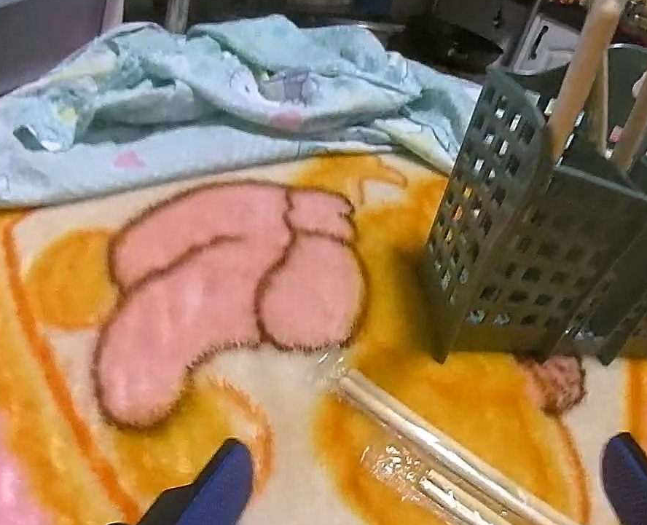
In this image, the depth of pixel (568, 338) is roughly 21.0 cm.
In this image, the depth of the crumpled light-blue cloth seen at (202, 95) is roughly 31.6 cm.
In this image, the depth of the green perforated utensil holder seen at (537, 255) is roughly 16.9 cm.
In this image, the depth of pixel (338, 265) is roughly 24.2 cm.
